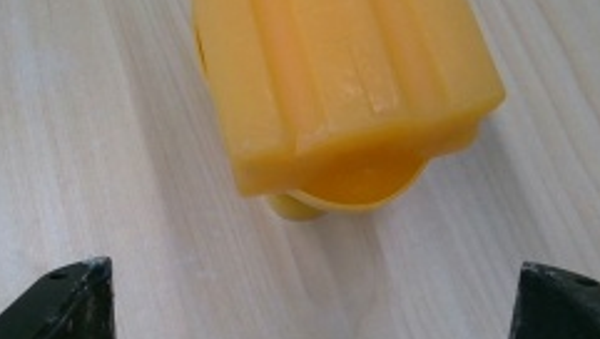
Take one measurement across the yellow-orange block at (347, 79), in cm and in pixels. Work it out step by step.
True size ≈ 7.4 cm
Opposite edges: (207, 79), (499, 79)
Size in the image = 499 - 207 = 292 px
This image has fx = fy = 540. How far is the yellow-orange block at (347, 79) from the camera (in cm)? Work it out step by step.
Distance from the camera = focal length * true size / size in the image = 540 * 7.4 / 292 = 13.7 cm
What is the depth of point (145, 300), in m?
0.21
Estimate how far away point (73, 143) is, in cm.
23.3
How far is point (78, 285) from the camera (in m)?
0.09
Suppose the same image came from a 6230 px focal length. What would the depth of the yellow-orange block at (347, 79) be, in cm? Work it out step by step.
Distance from the camera = focal length * true size / size in the image = 6230 * 7.4 / 292 = 157.9 cm
